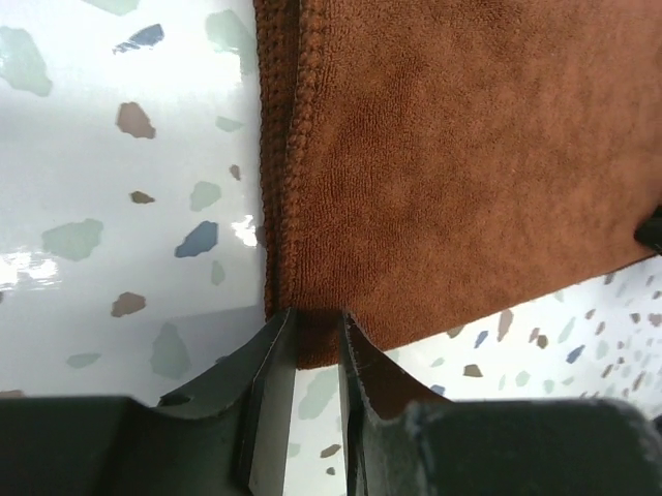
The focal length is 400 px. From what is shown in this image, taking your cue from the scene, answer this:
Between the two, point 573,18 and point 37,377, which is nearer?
point 37,377

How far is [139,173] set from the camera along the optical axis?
0.118 metres

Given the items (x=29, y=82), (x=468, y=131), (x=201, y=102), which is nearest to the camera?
(x=29, y=82)

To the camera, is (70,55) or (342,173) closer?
(70,55)

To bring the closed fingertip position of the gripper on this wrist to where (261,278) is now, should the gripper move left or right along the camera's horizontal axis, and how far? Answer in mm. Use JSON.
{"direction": "left", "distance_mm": 20}

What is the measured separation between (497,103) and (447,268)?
69 mm

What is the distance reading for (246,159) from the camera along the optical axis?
132 mm

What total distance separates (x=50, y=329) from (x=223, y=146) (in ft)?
0.246

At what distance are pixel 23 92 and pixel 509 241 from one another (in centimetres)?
18.6

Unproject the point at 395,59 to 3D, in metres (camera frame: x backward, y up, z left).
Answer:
(-0.133, 0.064, -0.019)

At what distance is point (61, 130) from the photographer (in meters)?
0.106

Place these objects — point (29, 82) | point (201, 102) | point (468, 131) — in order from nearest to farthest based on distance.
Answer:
point (29, 82), point (201, 102), point (468, 131)

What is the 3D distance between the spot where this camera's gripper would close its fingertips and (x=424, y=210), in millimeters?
60

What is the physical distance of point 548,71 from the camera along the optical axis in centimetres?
16.6

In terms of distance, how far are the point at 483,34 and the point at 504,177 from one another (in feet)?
0.191

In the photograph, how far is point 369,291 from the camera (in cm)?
15.9

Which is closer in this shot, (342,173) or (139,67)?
(139,67)

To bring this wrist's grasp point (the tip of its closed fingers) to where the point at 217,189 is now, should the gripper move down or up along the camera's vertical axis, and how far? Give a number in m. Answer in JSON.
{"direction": "up", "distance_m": 0.044}

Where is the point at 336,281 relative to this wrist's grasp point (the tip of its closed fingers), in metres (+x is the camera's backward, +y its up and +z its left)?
(-0.002, 0.013, -0.008)

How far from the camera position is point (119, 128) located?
0.112 meters

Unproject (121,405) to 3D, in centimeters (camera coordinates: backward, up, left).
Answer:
(-4.0, -1.5, 2.1)

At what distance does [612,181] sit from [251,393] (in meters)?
0.220

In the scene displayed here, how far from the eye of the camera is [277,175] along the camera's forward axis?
0.433ft

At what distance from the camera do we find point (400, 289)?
0.165m

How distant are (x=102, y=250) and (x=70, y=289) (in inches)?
0.57

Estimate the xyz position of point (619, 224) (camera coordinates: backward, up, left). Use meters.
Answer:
(-0.230, 0.015, -0.162)

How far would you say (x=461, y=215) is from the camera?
0.169m
